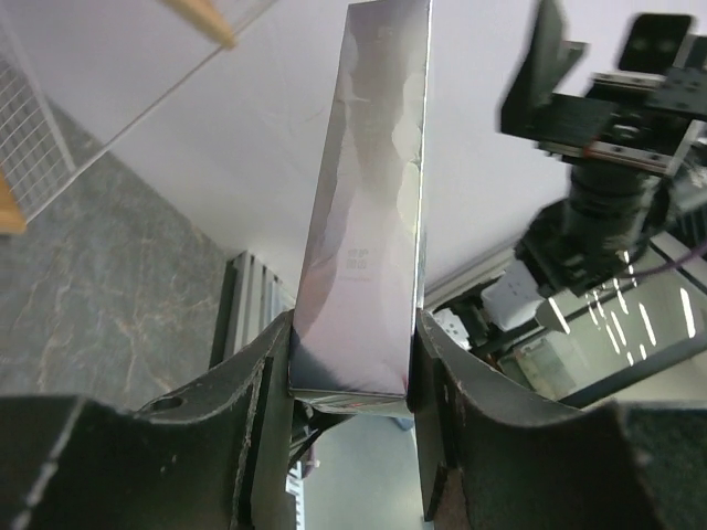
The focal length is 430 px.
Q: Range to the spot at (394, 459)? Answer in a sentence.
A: I'd estimate 79.1 cm.
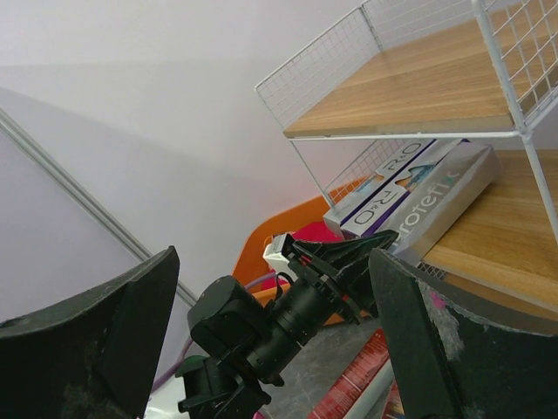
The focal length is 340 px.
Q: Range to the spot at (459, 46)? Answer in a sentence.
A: I'd estimate 31.1 cm.
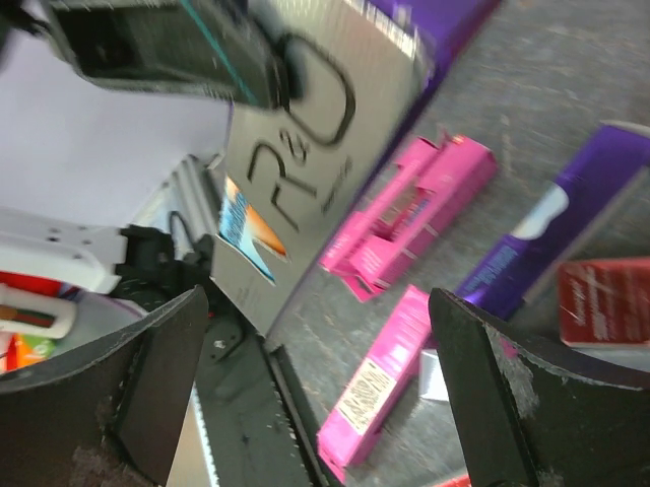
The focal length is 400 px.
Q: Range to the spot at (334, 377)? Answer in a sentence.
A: I'd estimate 39.9 cm.
